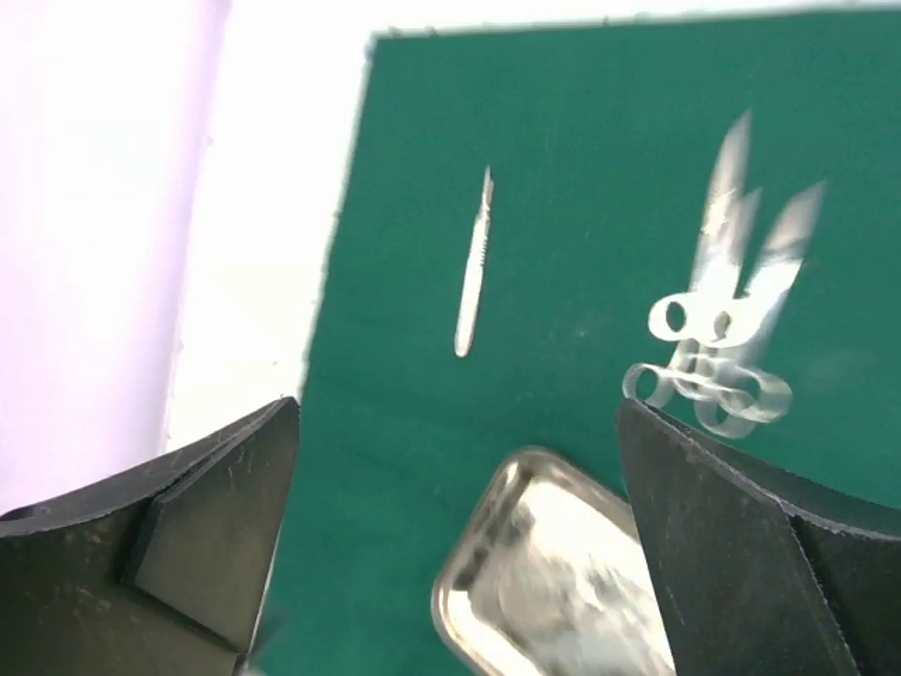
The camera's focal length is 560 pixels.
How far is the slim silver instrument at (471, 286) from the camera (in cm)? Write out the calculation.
Actual span ≈ 14.4 cm
Endpoints: (461, 357), (489, 169)
Apparent span = sqrt((489 - 461)^2 + (357 - 169)^2) = 190 px
Distance from the camera = focal length * actual span / apparent span = 560 * 14.4 / 190 = 42.4 cm
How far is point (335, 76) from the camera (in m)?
0.504
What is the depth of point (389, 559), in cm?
44.3
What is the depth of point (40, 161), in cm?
49.3
